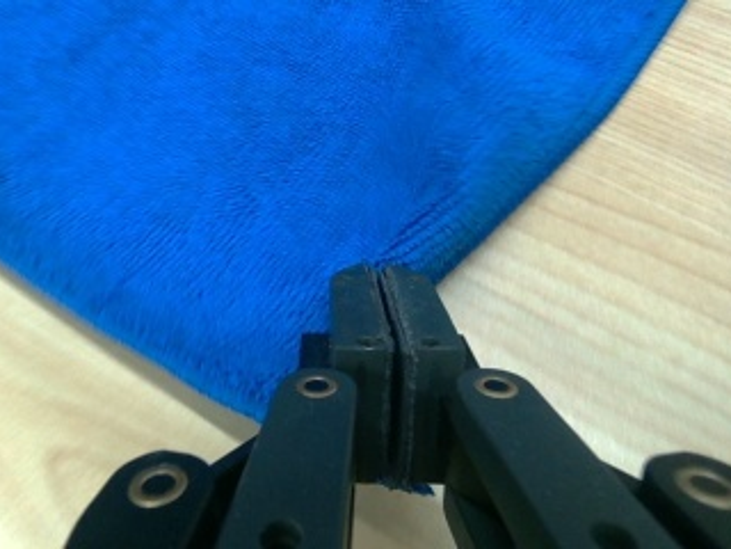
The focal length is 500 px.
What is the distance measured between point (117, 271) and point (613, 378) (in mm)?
117

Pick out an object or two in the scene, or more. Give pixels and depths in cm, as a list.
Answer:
- cloth (247, 138): 14.3 cm

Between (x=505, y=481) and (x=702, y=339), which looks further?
(x=702, y=339)

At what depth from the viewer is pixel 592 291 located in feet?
0.415

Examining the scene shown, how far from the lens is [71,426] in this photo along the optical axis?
11.4 centimetres

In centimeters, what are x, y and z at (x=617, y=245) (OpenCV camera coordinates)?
(6.4, -0.7, 13.1)

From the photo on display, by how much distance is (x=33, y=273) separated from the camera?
0.393ft

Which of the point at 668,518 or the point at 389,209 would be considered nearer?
the point at 668,518

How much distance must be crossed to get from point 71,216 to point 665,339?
0.148 metres

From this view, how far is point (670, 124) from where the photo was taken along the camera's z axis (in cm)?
14.5

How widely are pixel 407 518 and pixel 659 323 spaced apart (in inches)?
2.96

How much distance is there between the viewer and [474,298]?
0.126 m

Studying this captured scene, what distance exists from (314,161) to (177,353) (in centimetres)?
6.3

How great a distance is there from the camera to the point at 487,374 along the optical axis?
7.4 cm

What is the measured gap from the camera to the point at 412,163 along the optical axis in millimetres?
137

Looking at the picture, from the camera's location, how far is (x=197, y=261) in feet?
0.366

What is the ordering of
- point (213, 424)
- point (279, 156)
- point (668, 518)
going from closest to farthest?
point (668, 518) < point (213, 424) < point (279, 156)

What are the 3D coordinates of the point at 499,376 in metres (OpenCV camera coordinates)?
(0.019, 0.015, 0.073)
